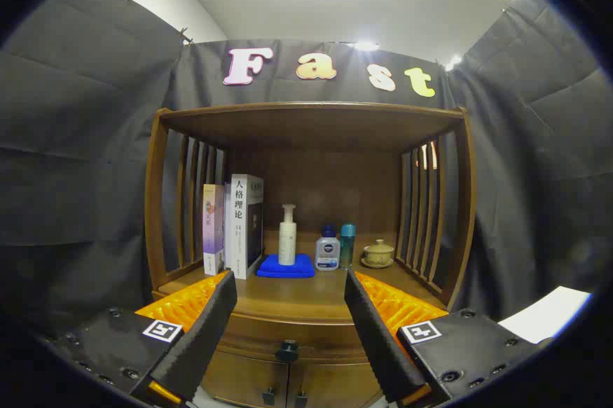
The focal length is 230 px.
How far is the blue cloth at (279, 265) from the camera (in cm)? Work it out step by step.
Actual size ≈ 12.1 cm
Edge pixels: (260, 265), (312, 265)
Size in the image = 312 − 260 = 52 px
Distance = focal length × actual size ÷ size in the image = 230 × 12.1 ÷ 52 = 53.5 cm
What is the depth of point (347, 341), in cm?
28.4
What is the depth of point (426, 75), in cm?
137.3
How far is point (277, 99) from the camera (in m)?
1.391
